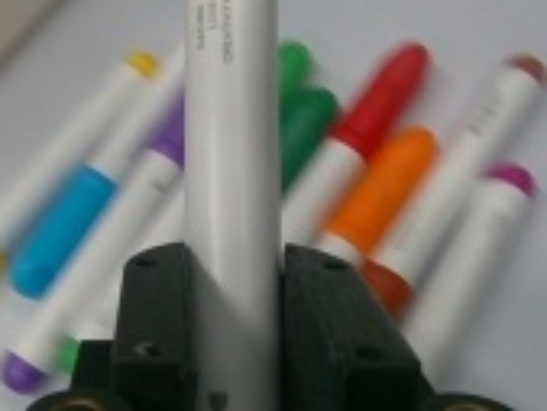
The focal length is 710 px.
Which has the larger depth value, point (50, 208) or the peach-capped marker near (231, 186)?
Point (50, 208)

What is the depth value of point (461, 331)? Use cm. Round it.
22 centimeters

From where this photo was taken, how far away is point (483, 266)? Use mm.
217 millimeters

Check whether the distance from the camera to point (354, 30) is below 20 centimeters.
No

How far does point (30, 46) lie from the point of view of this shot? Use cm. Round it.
28 centimeters

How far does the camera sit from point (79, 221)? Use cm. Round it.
23 centimeters

